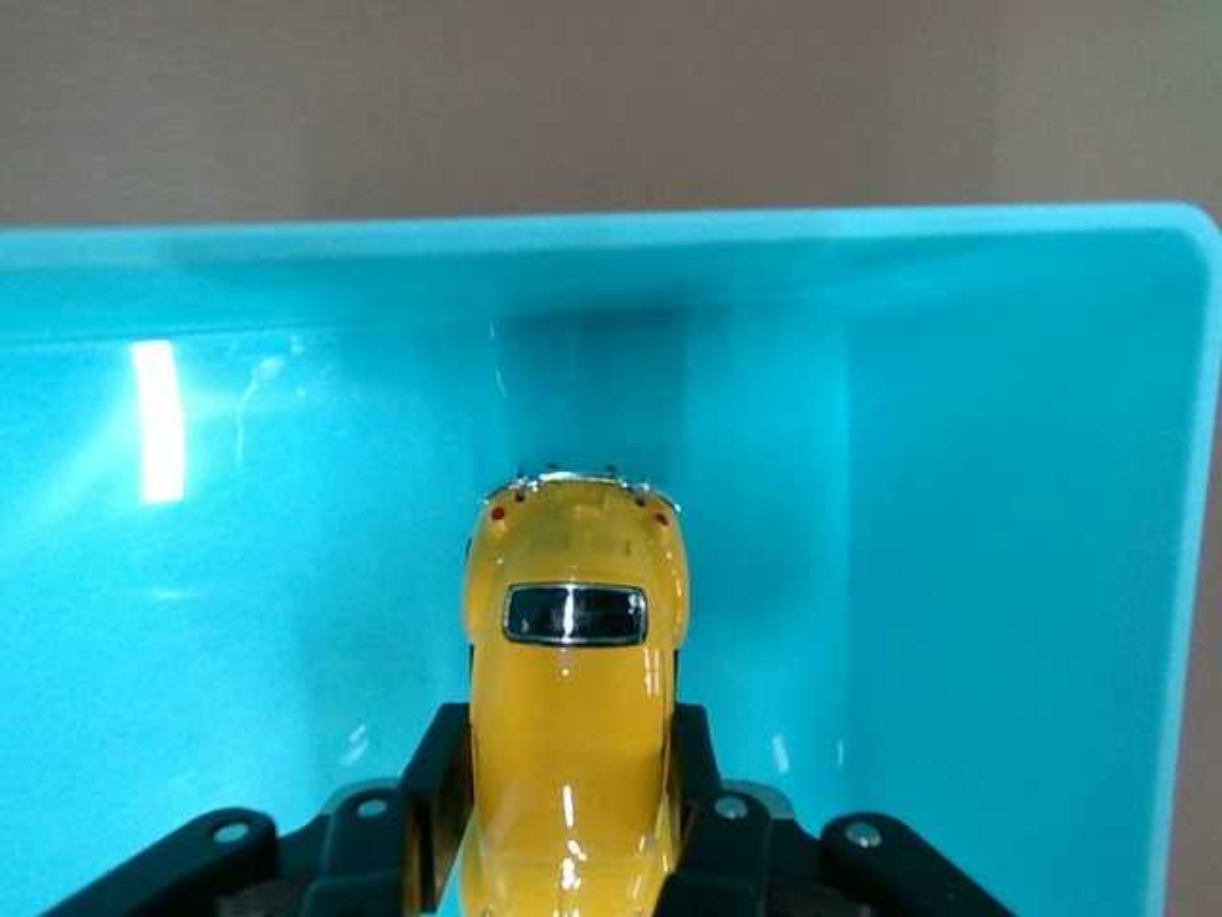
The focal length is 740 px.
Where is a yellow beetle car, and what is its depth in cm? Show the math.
Pixel: (575, 597)
Edge pixels: (473, 693), (673, 696)
Span in pixels = sqrt((673 - 473)^2 + (696 - 693)^2) = 200 px
True span ≈ 3.8 cm
Distance = focal length * true span / span in pixels = 740 * 3.8 / 200 = 14.1 cm
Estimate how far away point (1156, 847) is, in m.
0.145
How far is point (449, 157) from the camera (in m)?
0.185
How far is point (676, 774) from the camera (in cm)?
13.0
